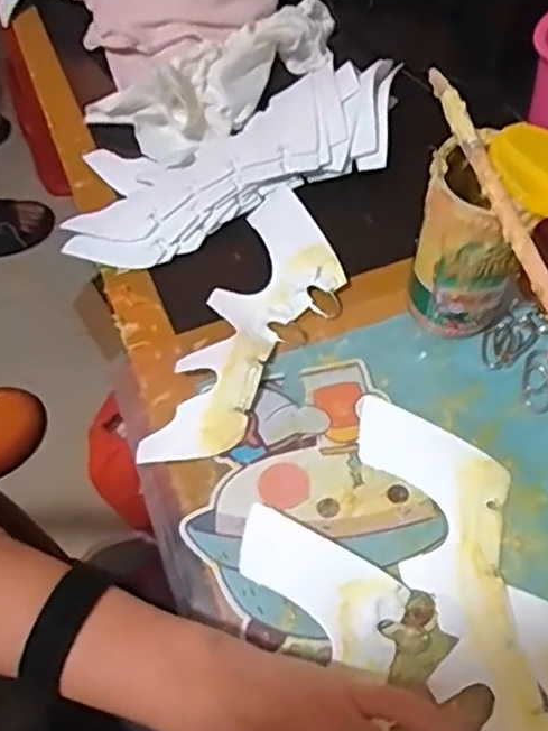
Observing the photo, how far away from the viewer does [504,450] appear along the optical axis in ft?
1.45

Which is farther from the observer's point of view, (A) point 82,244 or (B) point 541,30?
(A) point 82,244

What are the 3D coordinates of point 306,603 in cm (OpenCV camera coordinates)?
(1.8, 13.2, 39.4)

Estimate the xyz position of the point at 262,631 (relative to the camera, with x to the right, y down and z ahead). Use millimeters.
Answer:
(-6, 146, 391)

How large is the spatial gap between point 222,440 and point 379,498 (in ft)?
0.33

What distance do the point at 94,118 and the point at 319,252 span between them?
22.2cm

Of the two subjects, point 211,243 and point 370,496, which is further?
point 211,243

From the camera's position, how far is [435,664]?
37.7cm

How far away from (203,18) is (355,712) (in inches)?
21.71

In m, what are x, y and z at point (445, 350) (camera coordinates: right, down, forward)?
(0.117, -0.010, 0.487)

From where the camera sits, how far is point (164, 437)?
1.466 feet

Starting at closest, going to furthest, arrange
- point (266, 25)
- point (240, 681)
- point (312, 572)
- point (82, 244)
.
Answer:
point (240, 681) < point (312, 572) < point (82, 244) < point (266, 25)

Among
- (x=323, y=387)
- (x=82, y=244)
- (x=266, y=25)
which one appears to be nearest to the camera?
(x=323, y=387)

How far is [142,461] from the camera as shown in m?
0.44

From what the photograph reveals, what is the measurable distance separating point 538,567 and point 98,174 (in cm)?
41.8

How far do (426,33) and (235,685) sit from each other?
567mm

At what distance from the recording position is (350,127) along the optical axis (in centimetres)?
56.3

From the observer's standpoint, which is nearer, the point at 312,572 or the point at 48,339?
the point at 312,572

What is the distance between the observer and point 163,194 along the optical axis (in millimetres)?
551

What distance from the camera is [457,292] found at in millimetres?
444

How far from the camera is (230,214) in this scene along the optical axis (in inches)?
21.58

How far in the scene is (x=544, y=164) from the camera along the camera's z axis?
1.308 ft

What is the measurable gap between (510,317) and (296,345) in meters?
0.15
